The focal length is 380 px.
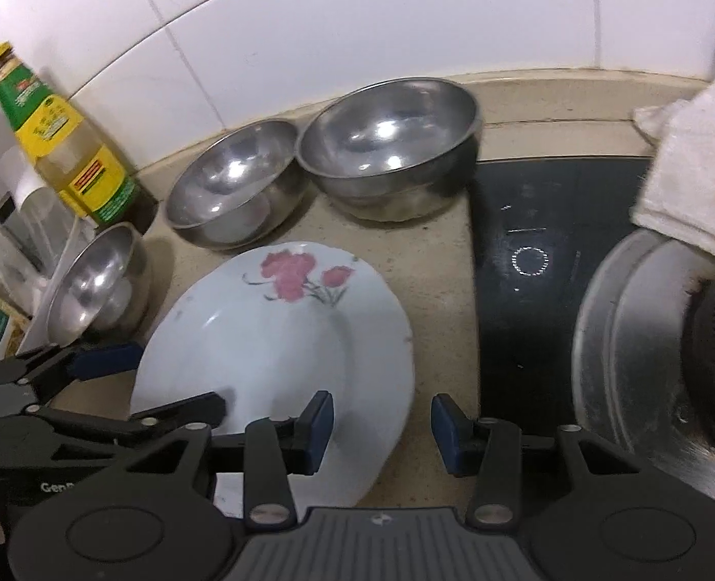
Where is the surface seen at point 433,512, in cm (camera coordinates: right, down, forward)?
(1.2, 3.6, 5.4)

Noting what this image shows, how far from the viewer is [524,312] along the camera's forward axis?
0.564ft

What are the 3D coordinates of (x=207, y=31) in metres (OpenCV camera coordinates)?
(-0.122, -0.208, 0.237)

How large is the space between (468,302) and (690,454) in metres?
0.134

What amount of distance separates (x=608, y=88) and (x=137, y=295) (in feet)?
1.262

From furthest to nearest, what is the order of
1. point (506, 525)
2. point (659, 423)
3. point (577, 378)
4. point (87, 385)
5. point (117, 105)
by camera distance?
point (117, 105), point (87, 385), point (577, 378), point (659, 423), point (506, 525)

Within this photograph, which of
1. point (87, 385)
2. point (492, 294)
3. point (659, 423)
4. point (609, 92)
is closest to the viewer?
point (659, 423)

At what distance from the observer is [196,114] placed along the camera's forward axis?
30.6 centimetres

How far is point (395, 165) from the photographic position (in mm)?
234

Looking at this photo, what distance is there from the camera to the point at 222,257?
27.9cm

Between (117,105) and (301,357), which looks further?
(117,105)

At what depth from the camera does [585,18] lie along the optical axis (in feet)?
0.617

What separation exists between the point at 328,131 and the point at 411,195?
0.086m

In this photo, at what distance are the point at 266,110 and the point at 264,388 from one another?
0.237 meters

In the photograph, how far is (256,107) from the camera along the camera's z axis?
0.298m

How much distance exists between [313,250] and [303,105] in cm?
15.2

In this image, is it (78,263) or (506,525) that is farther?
(78,263)

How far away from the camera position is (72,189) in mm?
275

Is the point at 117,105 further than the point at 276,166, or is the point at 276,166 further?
the point at 117,105

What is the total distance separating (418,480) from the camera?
0.149 m

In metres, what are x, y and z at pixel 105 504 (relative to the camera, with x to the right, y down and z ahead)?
(-0.045, 0.036, 0.048)

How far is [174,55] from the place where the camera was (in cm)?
25.3
